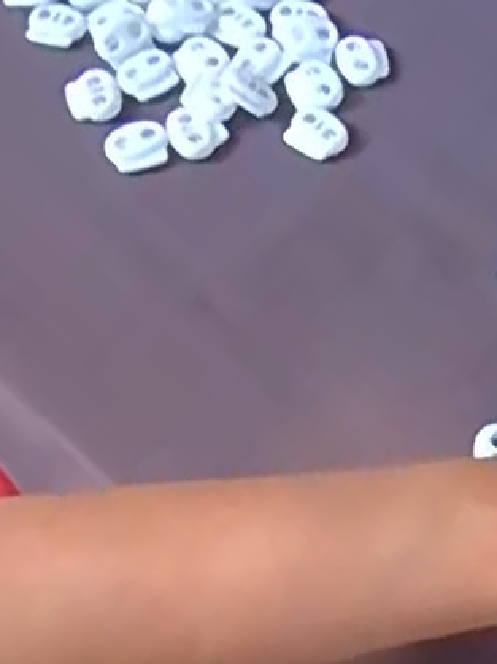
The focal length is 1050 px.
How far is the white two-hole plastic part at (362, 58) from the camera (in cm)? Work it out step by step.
Opposite edges: (334, 61), (389, 61)
Actual size ≈ 2.1 cm
Size in the image = 389 - 334 = 55 px
Distance = focal length * actual size / size in the image = 1050 * 2.1 / 55 = 40.1 cm
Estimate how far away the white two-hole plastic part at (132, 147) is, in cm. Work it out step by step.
Opposite edges: (103, 147), (168, 147)
Actual size ≈ 2.3 cm
Size in the image = 168 - 103 = 65 px
Distance = focal length * actual size / size in the image = 1050 * 2.3 / 65 = 37.2 cm
